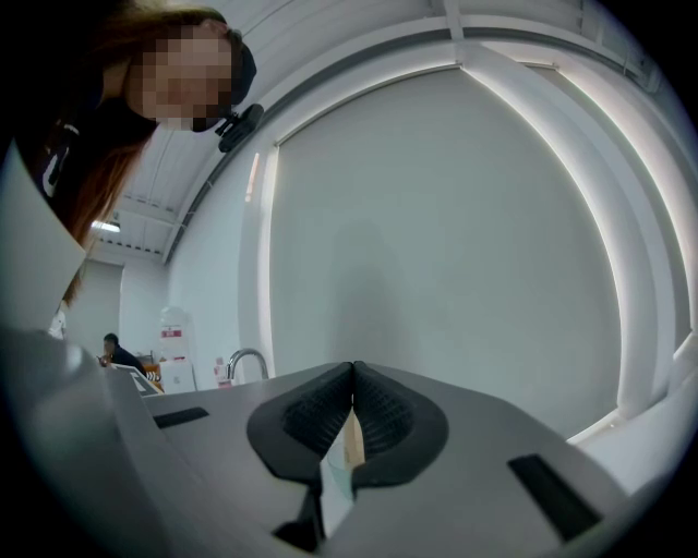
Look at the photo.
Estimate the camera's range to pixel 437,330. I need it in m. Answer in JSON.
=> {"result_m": 0.482}
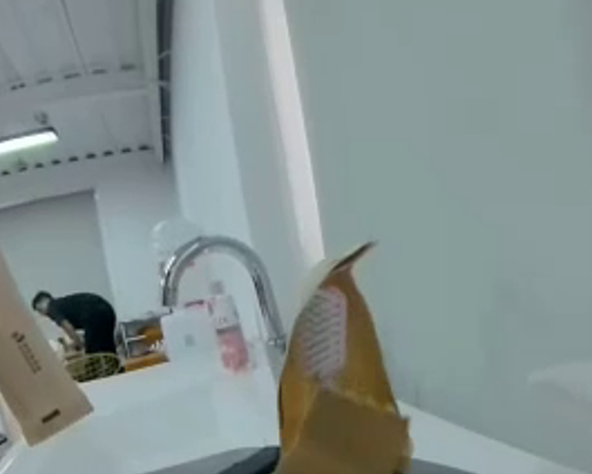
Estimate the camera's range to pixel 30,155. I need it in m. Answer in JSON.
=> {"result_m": 3.604}
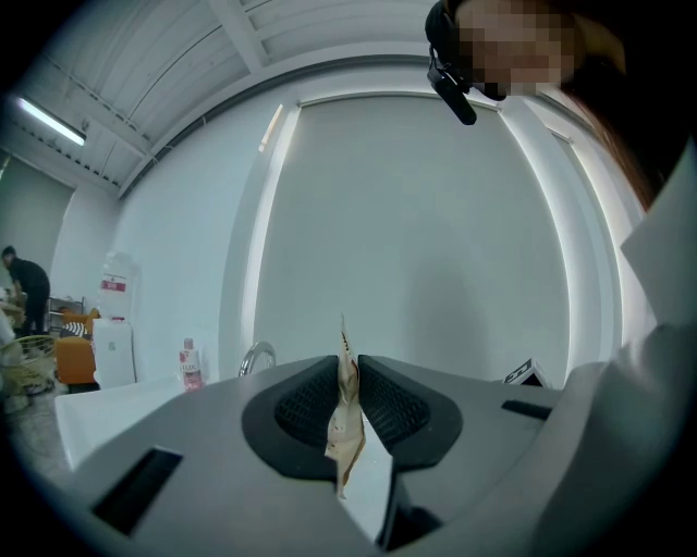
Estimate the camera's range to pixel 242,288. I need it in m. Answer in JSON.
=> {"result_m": 0.622}
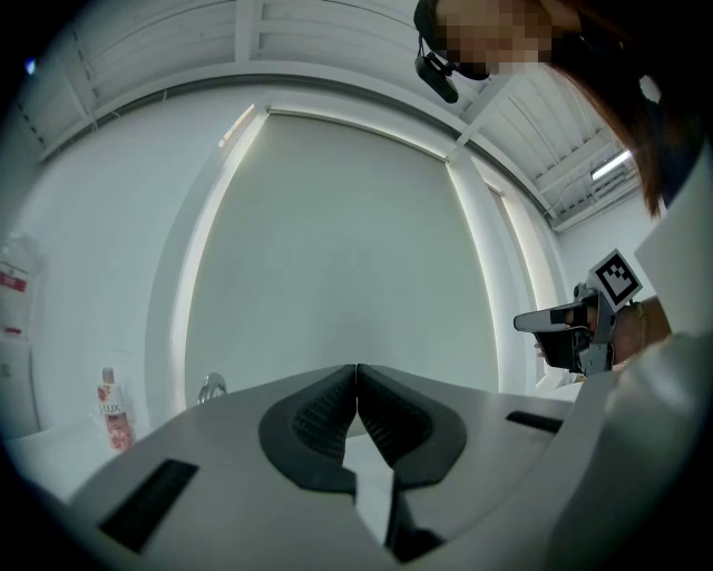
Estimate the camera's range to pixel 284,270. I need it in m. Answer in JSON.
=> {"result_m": 0.614}
